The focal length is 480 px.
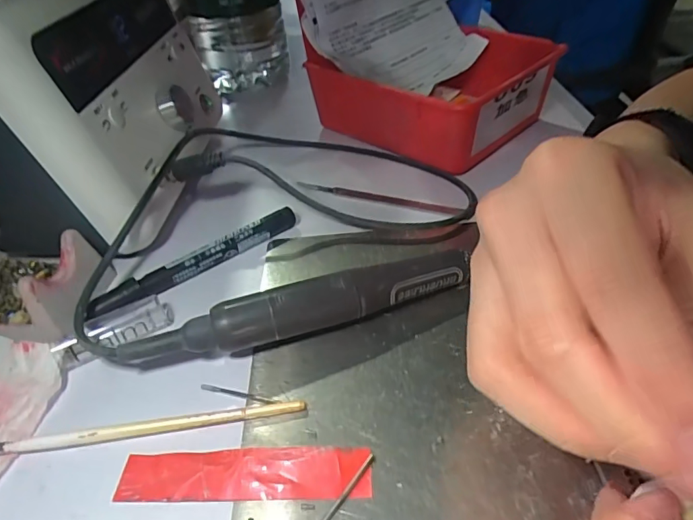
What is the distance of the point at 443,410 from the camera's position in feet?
0.732

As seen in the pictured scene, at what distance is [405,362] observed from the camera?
0.247m

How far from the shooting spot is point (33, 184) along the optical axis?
28.5 centimetres

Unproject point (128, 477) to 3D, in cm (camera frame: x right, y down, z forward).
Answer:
(-9.6, 9.6, 21.3)

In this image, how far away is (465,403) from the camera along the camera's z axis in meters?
0.226

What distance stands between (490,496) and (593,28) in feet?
3.432

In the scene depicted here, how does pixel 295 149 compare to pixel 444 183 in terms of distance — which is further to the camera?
pixel 295 149

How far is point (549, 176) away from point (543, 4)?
94.2cm

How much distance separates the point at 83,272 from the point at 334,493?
19.9 centimetres

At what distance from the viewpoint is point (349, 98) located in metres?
0.416

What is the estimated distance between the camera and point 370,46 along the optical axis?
43.6 cm

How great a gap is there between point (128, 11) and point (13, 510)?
0.324 metres

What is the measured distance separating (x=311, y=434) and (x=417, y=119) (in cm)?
23.4

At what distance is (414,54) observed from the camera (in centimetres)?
44.8

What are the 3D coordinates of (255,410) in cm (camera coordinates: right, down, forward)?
(-4.3, 7.1, 22.8)

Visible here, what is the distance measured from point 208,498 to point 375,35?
1.296 ft

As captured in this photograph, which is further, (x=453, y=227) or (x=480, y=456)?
(x=453, y=227)

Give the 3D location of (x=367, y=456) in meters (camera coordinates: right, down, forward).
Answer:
(0.009, 0.085, 0.209)

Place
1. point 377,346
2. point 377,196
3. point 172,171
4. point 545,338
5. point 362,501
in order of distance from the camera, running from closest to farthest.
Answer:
point 545,338
point 362,501
point 377,346
point 172,171
point 377,196

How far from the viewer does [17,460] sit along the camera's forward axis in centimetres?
22.1

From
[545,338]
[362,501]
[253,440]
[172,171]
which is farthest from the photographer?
[172,171]

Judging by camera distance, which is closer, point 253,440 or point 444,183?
point 253,440

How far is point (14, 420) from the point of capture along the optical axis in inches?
9.28
